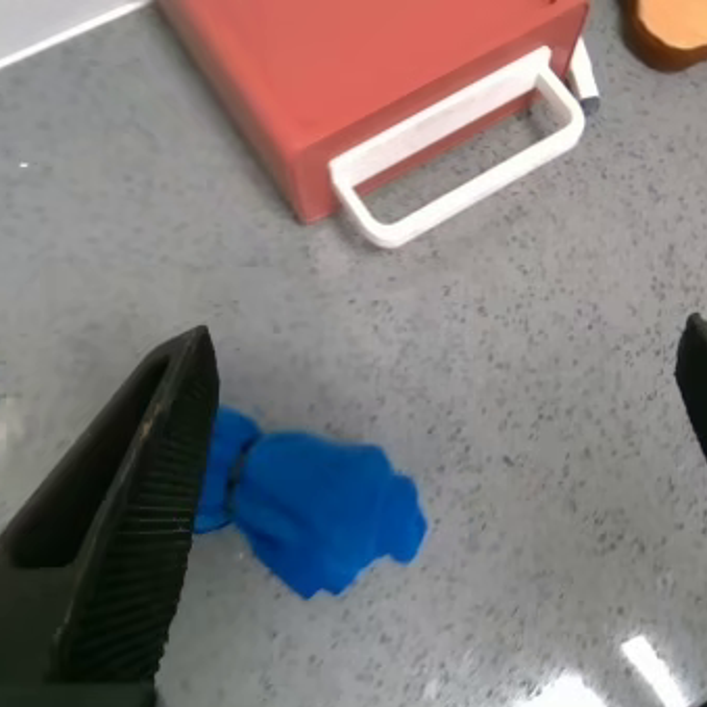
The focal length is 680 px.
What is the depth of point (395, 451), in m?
0.381
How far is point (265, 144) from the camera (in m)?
0.374
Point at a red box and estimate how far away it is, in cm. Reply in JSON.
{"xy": [326, 69], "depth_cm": 36.7}
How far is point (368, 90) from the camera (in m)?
0.359
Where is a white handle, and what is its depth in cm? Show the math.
Position in the image: (528, 74)
Endpoints: (349, 212), (567, 90)
Span in pixels = sqrt((567 - 349)**2 + (212 - 90)**2) = 250 px
Physical span ~ 15.0 cm
Distance from the camera = focal length * physical span / span in pixels = 680 * 15.0 / 250 = 40.8 cm
